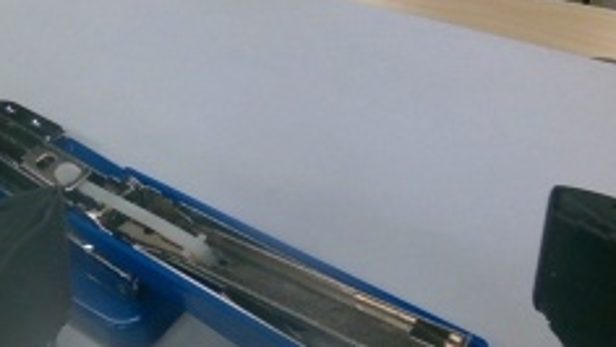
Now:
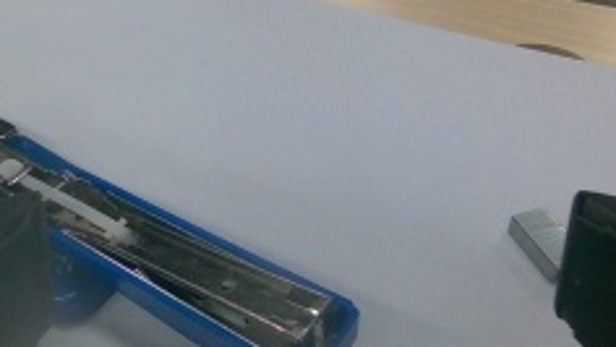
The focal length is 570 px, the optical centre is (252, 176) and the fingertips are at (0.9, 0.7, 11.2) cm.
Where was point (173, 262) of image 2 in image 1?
[266, 286]
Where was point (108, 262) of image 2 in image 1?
[189, 283]
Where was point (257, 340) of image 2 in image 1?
out of view
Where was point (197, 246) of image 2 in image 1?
[292, 268]
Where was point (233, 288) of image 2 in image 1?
[343, 320]
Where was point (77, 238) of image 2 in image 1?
[151, 255]
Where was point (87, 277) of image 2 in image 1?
[154, 297]
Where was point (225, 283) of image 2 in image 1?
[333, 313]
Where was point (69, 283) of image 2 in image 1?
[133, 303]
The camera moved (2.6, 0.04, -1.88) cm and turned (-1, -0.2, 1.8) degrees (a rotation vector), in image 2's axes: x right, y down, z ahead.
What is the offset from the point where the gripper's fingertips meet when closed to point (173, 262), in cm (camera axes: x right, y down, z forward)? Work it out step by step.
In image 1: (266, 286)
Lens distortion: small
Corrected for the turn = (266, 286) rotated by (1, 0.2, -1.8) degrees = (271, 275)
Parallax in x = 271 - 173 = 98 px
Pixels from centre = 271 - 252 = 19 px
Depth = (focal length * move right - pixels from centre * move ahead) / parallax = (570 * 2.6 - 19 * (-1.88)) / 98 = (1482 - (-35.72)) / 98 = 1517.72 / 98 = 15.5 cm
Right of the camera = (x - centre x) * depth / focal length = (173 - 252) * 15.5 / 570 = -2.1 cm
Down from the camera = (y - centre y) * depth / focal length = (262 - 176) * 15.5 / 570 = 2.3 cm
From the fingertips = (right, down, depth) - fingertips = (-2.1, 2.3, 15.5) - (0.9, 0.7, 11.2) = (-3.0, 1.6, 4.3) cm
Between the fingers? no
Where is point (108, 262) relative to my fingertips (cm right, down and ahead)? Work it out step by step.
In image 1: (189, 283)
Lens distortion: small
Corrected for the turn = (189, 283) rotated by (1, 0.2, -1.8) degrees = (194, 275)
Parallax in x = 194 - 108 = 86 px
Pixels from centre = 194 - 252 = -58 px
Depth = (focal length * move right - pixels from centre * move ahead) / parallax = (570 * 2.6 - (-58) * (-1.88)) / 86 = (1482 - 109.04) / 86 = 1372.96 / 86 = 16.0 cm
Right of the camera = (x - centre x) * depth / focal length = (108 - 252) * 16.0 / 570 = -4.0 cm
Down from the camera = (y - centre y) * depth / focal length = (262 - 176) * 16.0 / 570 = 2.4 cm
From the fingertips = (right, down, depth) - fingertips = (-4.0, 2.4, 16.0) - (0.9, 0.7, 11.2) = (-4.9, 1.7, 4.8) cm
Between the fingers? no
